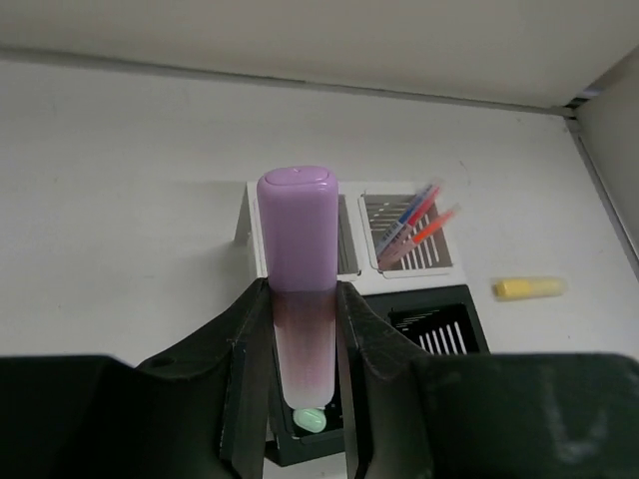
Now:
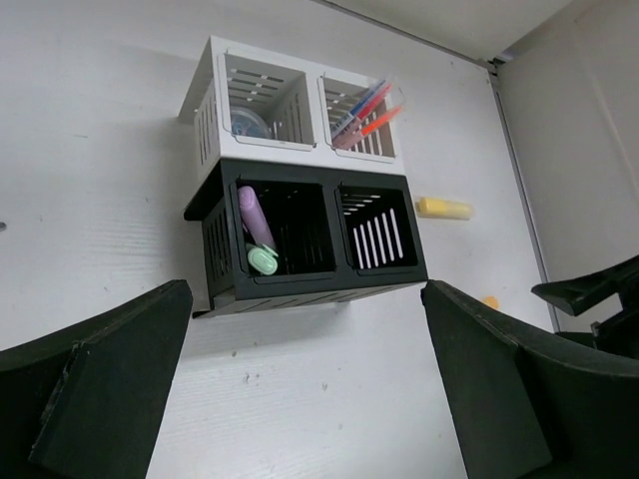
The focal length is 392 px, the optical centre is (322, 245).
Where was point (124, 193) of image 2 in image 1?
[187, 325]
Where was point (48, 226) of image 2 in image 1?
hidden
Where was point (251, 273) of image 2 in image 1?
[297, 433]
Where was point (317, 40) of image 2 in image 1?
[366, 132]
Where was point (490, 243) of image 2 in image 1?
[593, 319]
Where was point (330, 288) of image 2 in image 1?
hidden
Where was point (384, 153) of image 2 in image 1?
[441, 260]
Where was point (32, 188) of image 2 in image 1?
[108, 333]
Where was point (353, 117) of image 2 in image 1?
[403, 224]
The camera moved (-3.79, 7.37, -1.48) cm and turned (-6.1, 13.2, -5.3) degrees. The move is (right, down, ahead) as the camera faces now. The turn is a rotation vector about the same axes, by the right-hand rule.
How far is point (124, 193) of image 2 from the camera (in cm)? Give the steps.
Match in image 1: (187, 325)
Lens distortion: small
Without the rotation = (187, 325) rotated by (6.1, -13.2, 5.3) degrees = (72, 271)
Shift in y = 271 - 193 = 78 px
Pixels from centre = 271 - 245 = 26 px
Depth = (focal length * move down - pixels from centre * move ahead) / shift = (392 * 7.37 - 26 * (-1.48)) / 78 = (2889.04 - (-38.48)) / 78 = 2927.52 / 78 = 37.5 cm
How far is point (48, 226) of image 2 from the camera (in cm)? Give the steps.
Match in image 1: hidden, so can't triangulate
Depth by eye ≈ 33.2 cm
